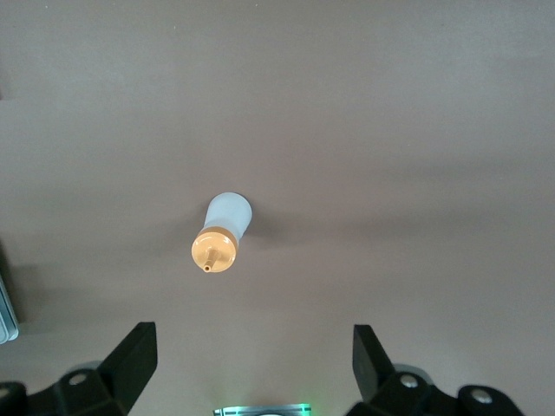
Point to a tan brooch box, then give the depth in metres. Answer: I'd need a view that shows the tan brooch box, and this one doesn't.
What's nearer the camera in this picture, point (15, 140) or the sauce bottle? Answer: The sauce bottle is nearer.
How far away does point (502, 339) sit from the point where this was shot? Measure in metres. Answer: Looks like 0.631 m.
